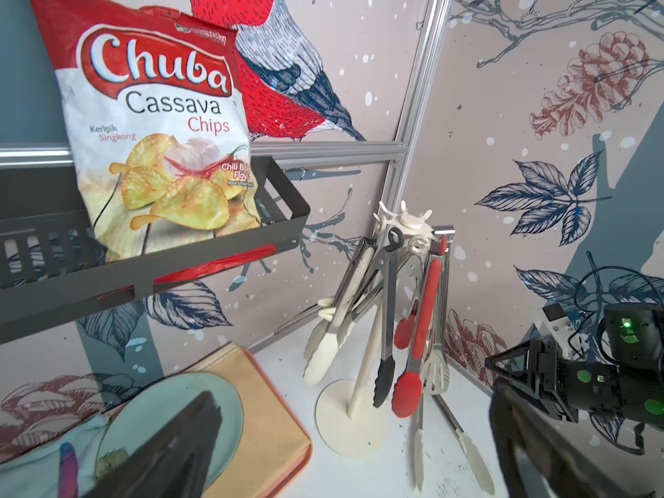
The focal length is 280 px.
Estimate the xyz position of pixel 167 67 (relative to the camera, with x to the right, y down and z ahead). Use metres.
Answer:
(-0.163, -0.170, 0.288)

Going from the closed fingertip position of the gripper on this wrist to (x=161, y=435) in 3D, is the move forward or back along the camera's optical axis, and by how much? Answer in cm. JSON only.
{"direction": "back", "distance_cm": 1.7}

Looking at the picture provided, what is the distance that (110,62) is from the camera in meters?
0.265

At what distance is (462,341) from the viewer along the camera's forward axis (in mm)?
733

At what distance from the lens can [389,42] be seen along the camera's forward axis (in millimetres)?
547

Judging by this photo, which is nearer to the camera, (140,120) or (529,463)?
(529,463)

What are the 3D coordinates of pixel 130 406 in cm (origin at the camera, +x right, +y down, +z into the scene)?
(-33.1, 24.4, 49.0)

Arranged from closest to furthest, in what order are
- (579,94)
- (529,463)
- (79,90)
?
(529,463) → (79,90) → (579,94)

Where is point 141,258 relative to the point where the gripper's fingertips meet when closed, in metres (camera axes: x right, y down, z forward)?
(-0.173, -0.041, 0.162)

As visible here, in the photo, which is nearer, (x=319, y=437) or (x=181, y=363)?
(x=319, y=437)

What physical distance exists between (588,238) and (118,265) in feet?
2.288

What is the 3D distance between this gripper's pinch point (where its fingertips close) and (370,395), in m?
0.551

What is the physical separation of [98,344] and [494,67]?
2.739 ft

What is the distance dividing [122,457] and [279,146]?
49.9 centimetres

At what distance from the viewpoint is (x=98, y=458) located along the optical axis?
0.428 meters

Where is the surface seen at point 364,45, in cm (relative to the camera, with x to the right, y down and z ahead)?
(6.4, -35.9, 51.6)

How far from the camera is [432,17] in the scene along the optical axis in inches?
22.03

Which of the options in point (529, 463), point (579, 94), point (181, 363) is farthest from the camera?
point (181, 363)

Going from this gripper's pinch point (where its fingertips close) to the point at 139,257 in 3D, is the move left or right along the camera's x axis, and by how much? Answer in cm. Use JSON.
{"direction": "left", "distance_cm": 17.3}

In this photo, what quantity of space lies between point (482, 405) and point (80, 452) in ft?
2.360

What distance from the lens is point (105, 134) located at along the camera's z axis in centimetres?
27.9

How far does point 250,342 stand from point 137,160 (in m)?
0.482

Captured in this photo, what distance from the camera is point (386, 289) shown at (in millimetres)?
329

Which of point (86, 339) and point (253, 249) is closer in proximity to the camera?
point (253, 249)

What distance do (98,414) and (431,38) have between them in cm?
88.8

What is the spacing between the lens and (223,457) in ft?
1.480

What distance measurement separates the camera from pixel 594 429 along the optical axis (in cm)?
55.7
